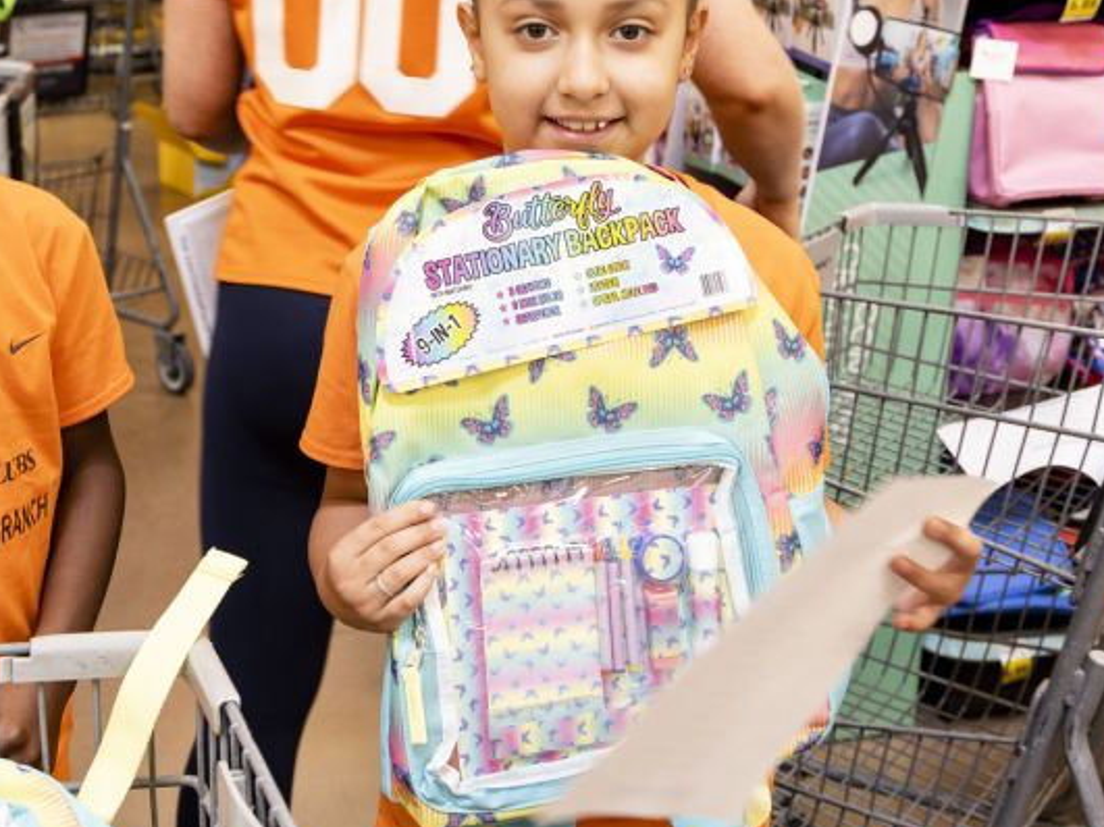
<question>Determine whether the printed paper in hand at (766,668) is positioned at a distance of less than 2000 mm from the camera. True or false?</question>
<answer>True</answer>
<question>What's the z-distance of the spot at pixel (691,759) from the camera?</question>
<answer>Somewhere near 894 mm.</answer>
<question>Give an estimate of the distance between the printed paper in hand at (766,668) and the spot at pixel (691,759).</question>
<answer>It comes to 68 mm.</answer>
